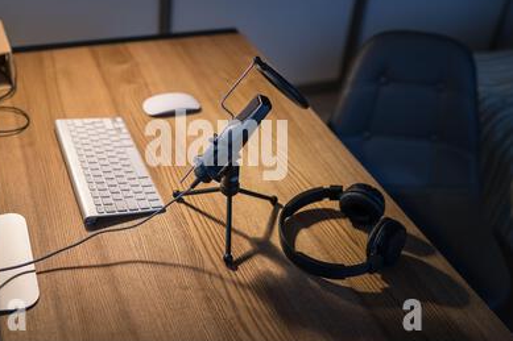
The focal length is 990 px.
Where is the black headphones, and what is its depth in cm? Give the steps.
Pixel: (358, 213)
Edges: (278, 225), (405, 233)
Size in pixels = sqrt((405 - 278)^2 + (233 - 225)^2) = 127 px
Physical size ≈ 18.3 cm
Distance = focal length * physical size / size in pixels = 990 * 18.3 / 127 = 142.7 cm
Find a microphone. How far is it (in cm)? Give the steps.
Pixel: (231, 141)
Edges: (197, 181), (267, 98)
Size in pixels = sqrt((267 - 197)^2 + (181 - 98)^2) = 109 px
Physical size ≈ 15.2 cm
Distance = focal length * physical size / size in pixels = 990 * 15.2 / 109 = 138.1 cm
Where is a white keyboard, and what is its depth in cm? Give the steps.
Pixel: (106, 169)
Edges: (73, 120), (136, 213)
Size in pixels = sqrt((136 - 73)^2 + (213 - 120)^2) = 112 px
Physical size ≈ 18.0 cm
Distance = focal length * physical size / size in pixels = 990 * 18.0 / 112 = 159.1 cm
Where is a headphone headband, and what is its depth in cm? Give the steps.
Pixel: (314, 262)
Edges: (290, 200), (348, 277)
Size in pixels = sqrt((348 - 290)^2 + (277 - 200)^2) = 96 px
Physical size ≈ 13.8 cm
Distance = focal length * physical size / size in pixels = 990 * 13.8 / 96 = 142.3 cm
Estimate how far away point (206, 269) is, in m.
1.427
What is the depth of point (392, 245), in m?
1.417
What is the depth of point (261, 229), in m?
1.502
